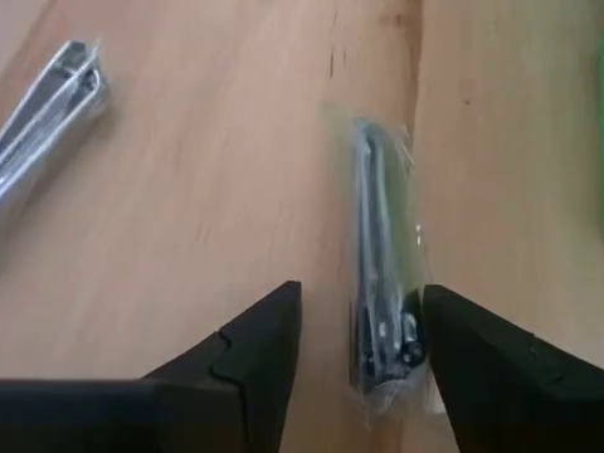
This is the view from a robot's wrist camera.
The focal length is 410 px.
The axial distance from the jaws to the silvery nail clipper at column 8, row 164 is 1.2 centimetres.
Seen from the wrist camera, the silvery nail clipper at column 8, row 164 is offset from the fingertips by 9.8 centimetres left.
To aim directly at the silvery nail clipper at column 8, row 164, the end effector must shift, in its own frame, up.
